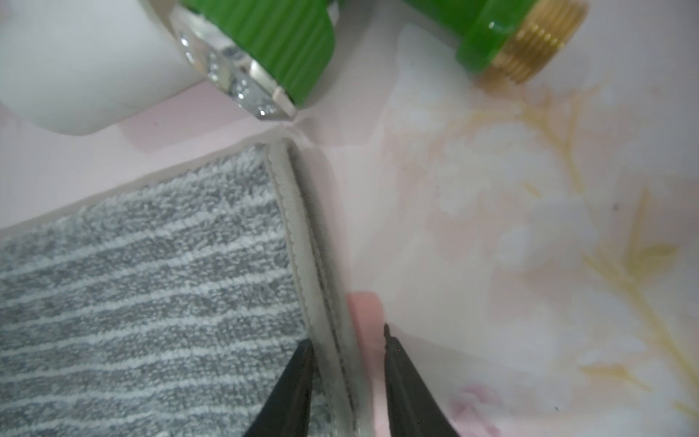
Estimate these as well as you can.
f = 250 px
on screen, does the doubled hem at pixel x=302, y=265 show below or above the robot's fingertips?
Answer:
above
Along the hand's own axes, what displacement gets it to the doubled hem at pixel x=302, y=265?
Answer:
0.6in left, then 1.3in up, then 0.4in forward
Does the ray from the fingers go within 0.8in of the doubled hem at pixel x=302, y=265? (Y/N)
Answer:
N
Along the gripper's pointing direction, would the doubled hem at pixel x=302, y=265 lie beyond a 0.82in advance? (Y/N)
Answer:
N
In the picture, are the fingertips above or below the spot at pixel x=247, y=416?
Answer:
above
